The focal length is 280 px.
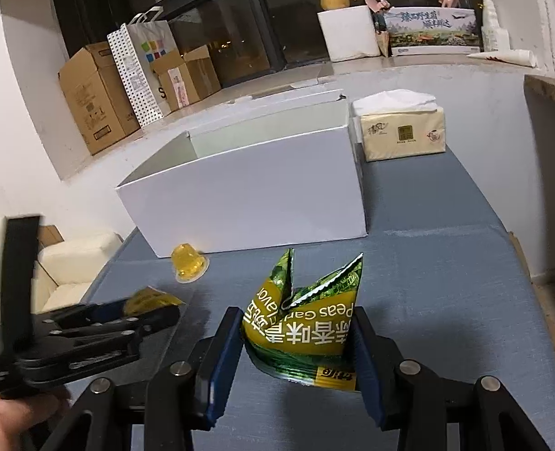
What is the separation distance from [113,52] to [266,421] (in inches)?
42.74

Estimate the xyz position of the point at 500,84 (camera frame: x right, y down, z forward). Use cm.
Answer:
(45.7, -30.8, 39.1)

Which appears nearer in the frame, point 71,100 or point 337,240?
point 337,240

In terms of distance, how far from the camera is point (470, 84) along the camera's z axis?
41.7 centimetres

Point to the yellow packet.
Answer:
(147, 299)

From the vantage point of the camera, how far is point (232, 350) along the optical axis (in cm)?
9.3

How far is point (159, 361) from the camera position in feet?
0.741

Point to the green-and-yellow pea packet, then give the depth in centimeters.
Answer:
(301, 314), 10.2 centimeters

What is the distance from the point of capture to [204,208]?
0.976 feet

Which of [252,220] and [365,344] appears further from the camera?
[252,220]

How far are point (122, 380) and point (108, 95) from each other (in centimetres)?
90.5

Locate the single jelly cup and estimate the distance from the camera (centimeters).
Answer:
(189, 263), 31.0 centimeters

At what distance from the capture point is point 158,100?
84.5cm

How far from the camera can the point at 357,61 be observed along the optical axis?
2.190 feet

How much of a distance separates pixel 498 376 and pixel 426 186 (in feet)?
0.831

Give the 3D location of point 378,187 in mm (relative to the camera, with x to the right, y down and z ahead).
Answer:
(132, -51, 350)

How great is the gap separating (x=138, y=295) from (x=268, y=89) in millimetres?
490

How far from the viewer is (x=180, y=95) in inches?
34.07

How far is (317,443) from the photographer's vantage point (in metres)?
0.137

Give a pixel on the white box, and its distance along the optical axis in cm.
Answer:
(247, 195), 27.7 cm

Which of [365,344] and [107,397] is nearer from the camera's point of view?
[107,397]
